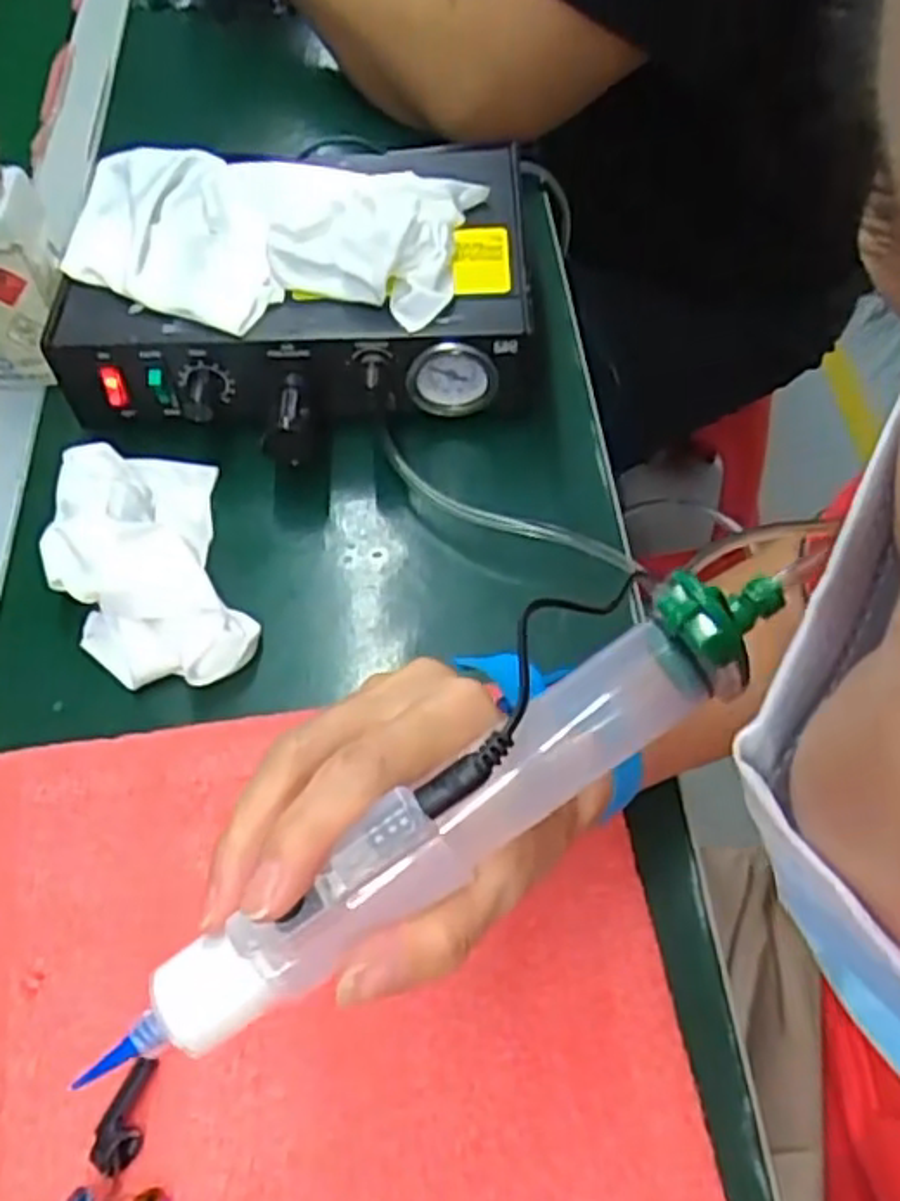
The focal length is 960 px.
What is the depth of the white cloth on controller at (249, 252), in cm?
48.5
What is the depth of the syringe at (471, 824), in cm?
23.0
